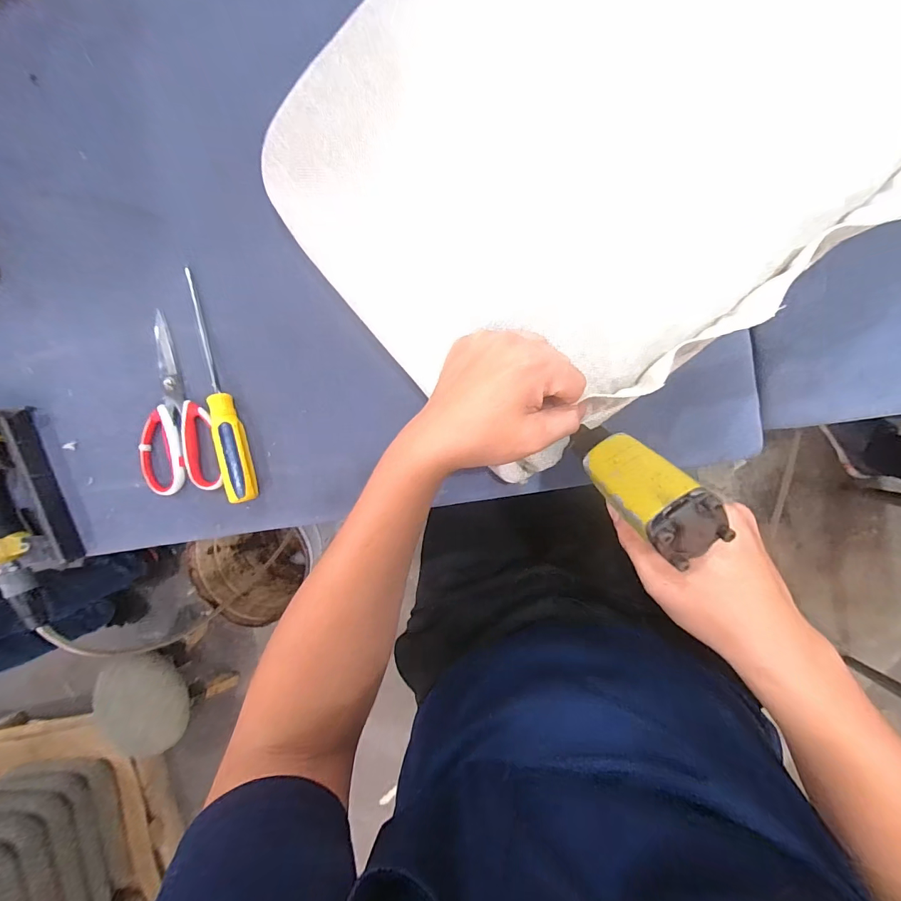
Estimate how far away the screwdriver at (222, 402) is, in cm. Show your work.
Edge pixels: (190, 268), (239, 503)
Actual size across the view ≈ 24.6 cm
Apparent size = √((239 - 190)² + (503 - 268)²) = 240 px
Focal length ≈ 400 px
Depth = focal length · actual size / apparent size = 400 · 24.6 / 240 = 41.0 cm
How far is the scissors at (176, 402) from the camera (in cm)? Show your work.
Edge pixels: (156, 311), (220, 488)
Actual size across the view ≈ 20.4 cm
Apparent size = √((220 - 156)² + (488 - 311)²) = 188 px
Depth = focal length · actual size / apparent size = 400 · 20.4 / 188 = 43.4 cm
